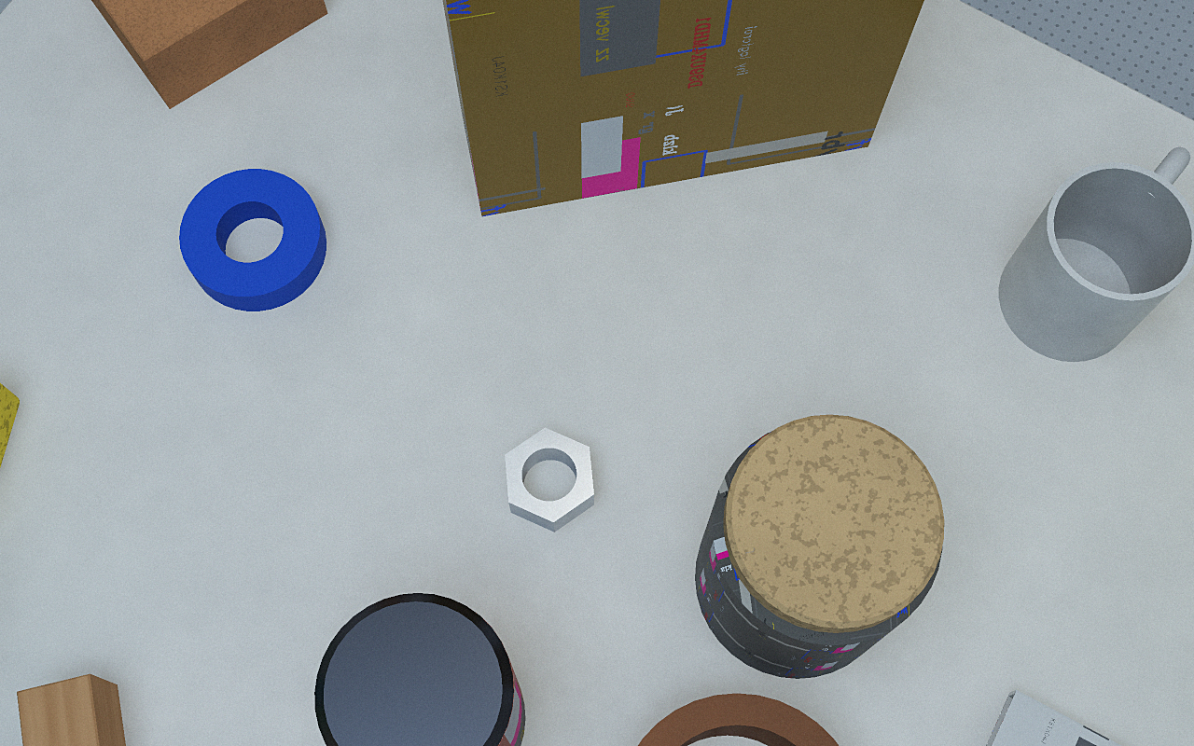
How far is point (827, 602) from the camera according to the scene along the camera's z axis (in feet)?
1.749

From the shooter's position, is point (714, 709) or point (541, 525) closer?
point (714, 709)

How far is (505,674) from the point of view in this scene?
541mm

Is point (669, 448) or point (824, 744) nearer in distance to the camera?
point (824, 744)

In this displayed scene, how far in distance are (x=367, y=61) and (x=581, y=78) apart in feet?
0.586

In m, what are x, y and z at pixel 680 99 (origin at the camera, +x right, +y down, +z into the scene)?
(0.037, -0.122, 0.648)

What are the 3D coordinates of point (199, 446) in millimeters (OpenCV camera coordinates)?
(-186, 34, 682)

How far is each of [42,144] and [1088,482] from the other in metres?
0.536

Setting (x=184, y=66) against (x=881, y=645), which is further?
(x=184, y=66)

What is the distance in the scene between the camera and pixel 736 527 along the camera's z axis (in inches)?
21.34

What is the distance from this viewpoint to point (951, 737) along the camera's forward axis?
2.100 ft

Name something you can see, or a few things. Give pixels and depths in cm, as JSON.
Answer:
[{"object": "mug", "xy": [1109, 249], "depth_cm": 70.6}, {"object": "jar", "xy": [818, 545], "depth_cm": 54.0}]

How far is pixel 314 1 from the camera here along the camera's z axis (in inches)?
29.17

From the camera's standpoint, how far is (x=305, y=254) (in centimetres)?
69.3

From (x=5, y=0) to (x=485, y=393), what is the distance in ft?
3.722

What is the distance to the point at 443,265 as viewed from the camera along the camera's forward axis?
71.2cm

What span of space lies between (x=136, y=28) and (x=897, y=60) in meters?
0.360

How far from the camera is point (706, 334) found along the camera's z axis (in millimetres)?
701
